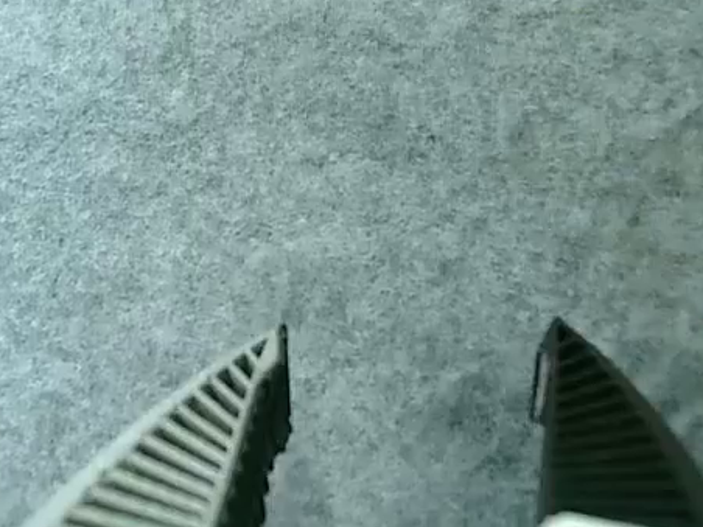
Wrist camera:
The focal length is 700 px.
i need the depth for the point at (280, 115)
Answer: approximately 188 millimeters
quick q: the point at (627, 165) farther from cam than the point at (524, 518)? True or false?
Answer: true
Distance of the point at (654, 257) from the lens?
Answer: approximately 151 millimeters
